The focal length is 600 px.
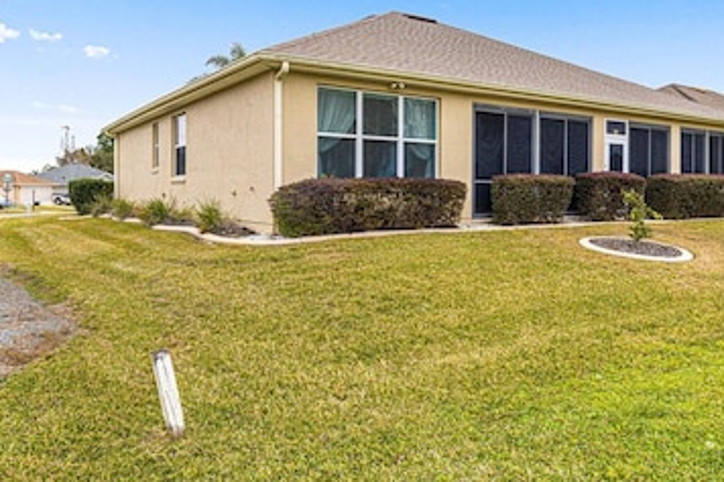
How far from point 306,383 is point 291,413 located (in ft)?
1.83

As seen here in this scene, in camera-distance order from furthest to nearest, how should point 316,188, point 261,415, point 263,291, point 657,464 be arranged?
point 316,188
point 263,291
point 261,415
point 657,464

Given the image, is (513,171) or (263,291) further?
(513,171)

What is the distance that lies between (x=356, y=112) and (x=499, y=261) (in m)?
4.95

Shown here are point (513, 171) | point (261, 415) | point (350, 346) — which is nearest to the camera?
point (261, 415)

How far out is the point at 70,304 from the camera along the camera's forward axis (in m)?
7.84

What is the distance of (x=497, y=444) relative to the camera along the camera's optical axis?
3554 mm

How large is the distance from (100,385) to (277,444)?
6.04 feet

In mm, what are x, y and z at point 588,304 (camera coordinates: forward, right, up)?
(6665, 2590, -699)

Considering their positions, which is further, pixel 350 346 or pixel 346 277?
pixel 346 277

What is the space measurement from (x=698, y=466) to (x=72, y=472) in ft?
10.9

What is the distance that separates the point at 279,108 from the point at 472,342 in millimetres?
6959

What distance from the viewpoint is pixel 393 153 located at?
40.8 ft

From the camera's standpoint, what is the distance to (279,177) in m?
11.2

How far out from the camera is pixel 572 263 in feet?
27.5

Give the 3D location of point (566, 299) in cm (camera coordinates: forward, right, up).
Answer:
(681, 238, -66)

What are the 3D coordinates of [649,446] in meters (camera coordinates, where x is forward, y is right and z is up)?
(3.39, 1.65, -1.16)

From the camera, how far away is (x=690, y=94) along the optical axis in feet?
87.1

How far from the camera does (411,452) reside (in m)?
3.51

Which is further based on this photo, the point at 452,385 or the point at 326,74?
the point at 326,74

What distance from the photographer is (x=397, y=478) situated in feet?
10.6

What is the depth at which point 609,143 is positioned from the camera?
1553cm

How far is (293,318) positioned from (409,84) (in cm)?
721
